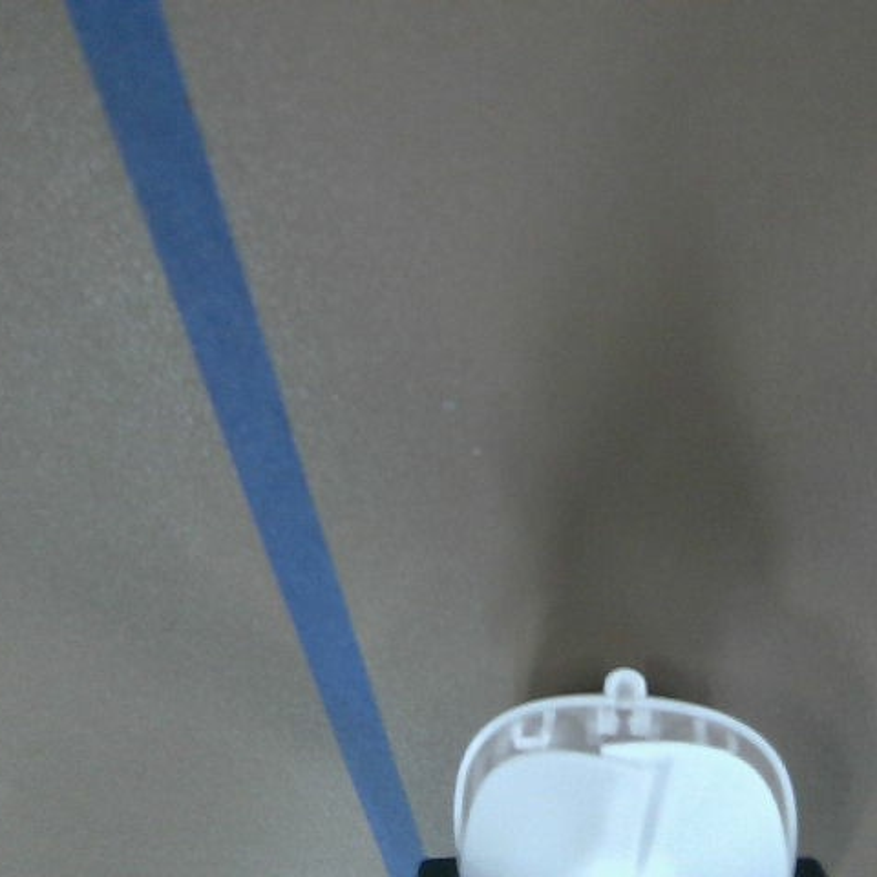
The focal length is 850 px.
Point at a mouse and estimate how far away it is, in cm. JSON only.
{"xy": [620, 813], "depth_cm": 12.9}
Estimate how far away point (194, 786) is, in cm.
18.7
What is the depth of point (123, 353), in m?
0.124
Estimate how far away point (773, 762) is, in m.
0.150
